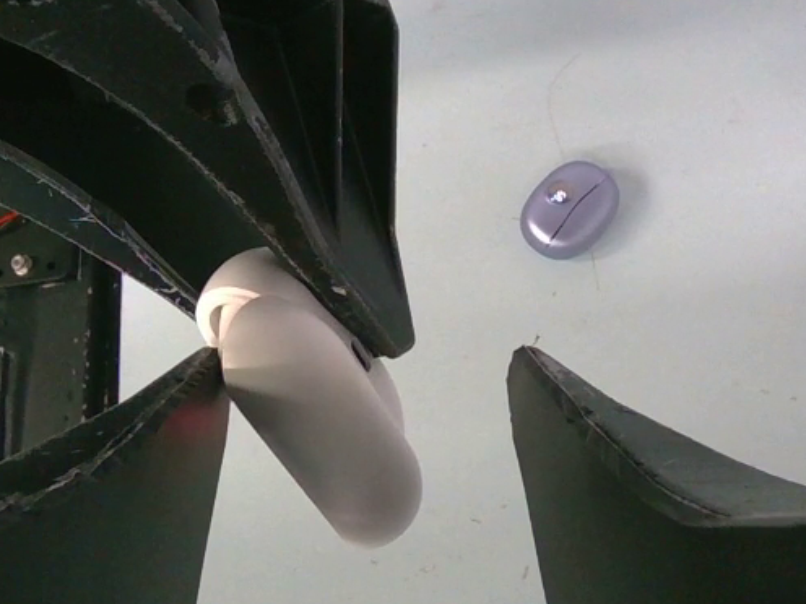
finger-to-white earbud at (312, 390) gap (inches)	1.0
